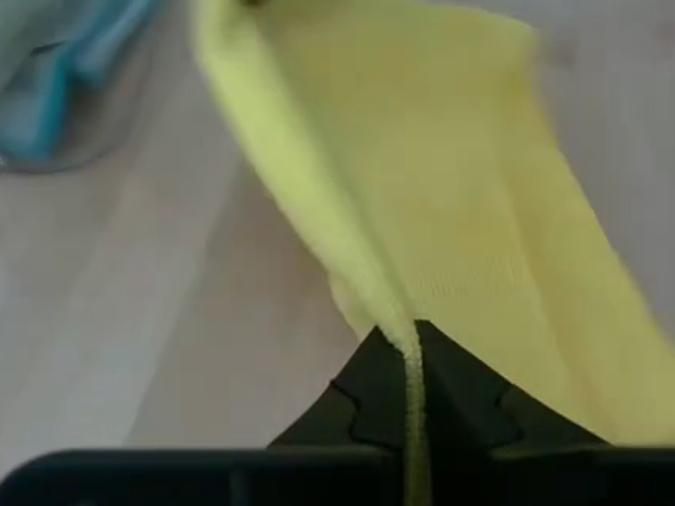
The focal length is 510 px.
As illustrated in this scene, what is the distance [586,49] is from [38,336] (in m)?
0.272

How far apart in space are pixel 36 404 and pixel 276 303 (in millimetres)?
93

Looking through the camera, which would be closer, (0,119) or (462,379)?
(462,379)

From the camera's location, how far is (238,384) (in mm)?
182

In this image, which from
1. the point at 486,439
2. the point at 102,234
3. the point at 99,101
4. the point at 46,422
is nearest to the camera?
the point at 486,439

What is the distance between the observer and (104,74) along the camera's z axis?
25.8 cm

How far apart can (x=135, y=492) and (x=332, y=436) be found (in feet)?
0.092

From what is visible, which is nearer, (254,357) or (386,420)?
(386,420)

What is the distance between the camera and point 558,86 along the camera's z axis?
23.0 centimetres

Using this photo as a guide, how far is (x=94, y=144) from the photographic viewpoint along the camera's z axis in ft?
0.784

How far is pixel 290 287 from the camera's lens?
197 millimetres

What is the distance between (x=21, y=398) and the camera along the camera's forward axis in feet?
0.613

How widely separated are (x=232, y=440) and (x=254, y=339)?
3.6 cm

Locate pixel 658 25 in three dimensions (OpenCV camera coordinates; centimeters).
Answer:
(15.9, -11.3, 24.4)

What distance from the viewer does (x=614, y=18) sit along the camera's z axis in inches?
9.77

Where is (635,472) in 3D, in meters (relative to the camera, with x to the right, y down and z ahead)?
(0.021, 0.015, 0.034)

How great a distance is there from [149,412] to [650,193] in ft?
0.692

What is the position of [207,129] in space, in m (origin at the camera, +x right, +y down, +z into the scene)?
(-0.060, -0.057, 0.237)

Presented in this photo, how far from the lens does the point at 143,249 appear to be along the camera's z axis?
8.29 inches

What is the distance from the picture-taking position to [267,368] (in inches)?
7.22

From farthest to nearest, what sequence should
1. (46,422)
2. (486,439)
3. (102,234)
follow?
1. (102,234)
2. (46,422)
3. (486,439)

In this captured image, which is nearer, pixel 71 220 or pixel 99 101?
pixel 71 220

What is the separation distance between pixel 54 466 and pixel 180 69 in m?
0.252
